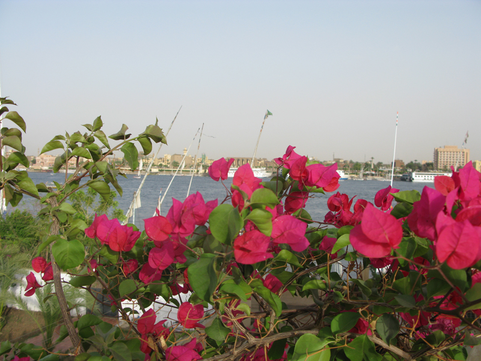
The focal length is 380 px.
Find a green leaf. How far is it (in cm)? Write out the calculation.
Position in the image: (203, 276)
Edges: (203, 299), (204, 253)
Span in the image = √((204 - 203)² + (299 - 253)²) = 46 px
Actual span ≈ 4.6 cm
Depth = focal length × actual span / span in the image = 380 × 4.6 / 46 = 38.0 cm
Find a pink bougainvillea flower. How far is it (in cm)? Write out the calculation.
Position in the image: (376, 233)
Edges: (354, 248), (397, 219)
Span in the image = √((397 - 354)² + (248 - 219)²) = 52 px
Actual span ≈ 5.1 cm
Depth = focal length × actual span / span in the image = 380 × 5.1 / 52 = 37.3 cm
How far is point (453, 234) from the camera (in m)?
0.38
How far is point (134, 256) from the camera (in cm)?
39.6
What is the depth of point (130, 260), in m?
0.40
